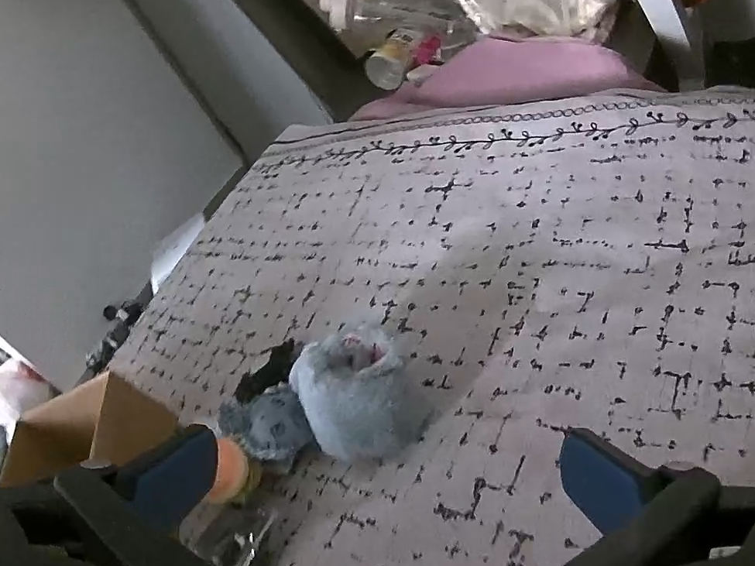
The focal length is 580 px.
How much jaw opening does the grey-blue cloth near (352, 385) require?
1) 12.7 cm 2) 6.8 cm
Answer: 2
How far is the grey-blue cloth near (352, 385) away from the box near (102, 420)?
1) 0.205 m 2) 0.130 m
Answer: 1
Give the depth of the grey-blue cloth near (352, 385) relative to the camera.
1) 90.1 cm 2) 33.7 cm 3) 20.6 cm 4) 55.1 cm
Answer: 2
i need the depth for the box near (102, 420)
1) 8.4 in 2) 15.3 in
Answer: 2
